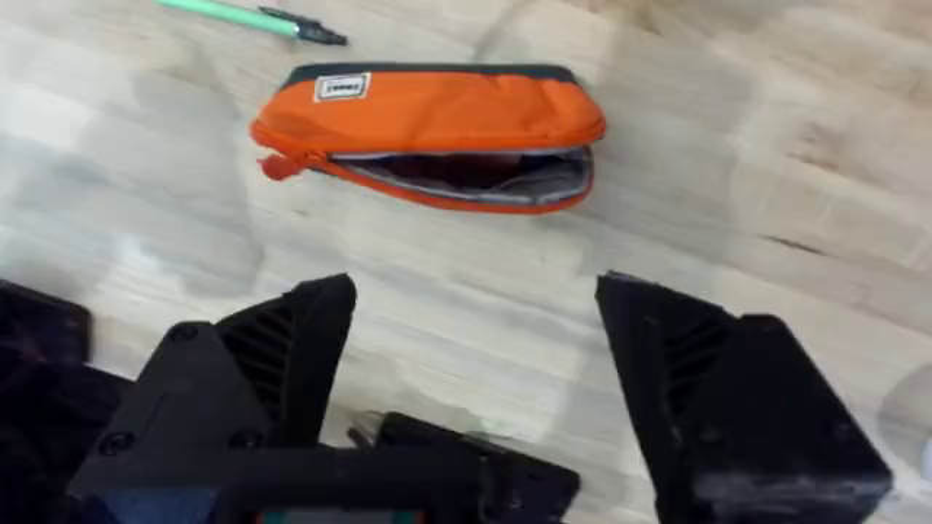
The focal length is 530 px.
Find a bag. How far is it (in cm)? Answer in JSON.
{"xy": [436, 124], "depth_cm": 30.9}
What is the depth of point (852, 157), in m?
0.37
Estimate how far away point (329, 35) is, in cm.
37.7
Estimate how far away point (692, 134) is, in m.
0.38
